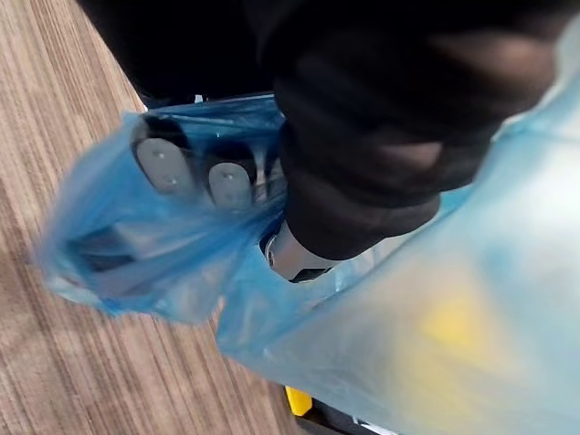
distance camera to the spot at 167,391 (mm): 495
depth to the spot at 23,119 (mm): 455
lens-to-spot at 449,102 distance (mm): 47
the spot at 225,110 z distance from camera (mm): 100
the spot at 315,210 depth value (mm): 71
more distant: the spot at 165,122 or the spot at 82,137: spot at 82,137
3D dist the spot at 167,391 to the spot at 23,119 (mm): 516
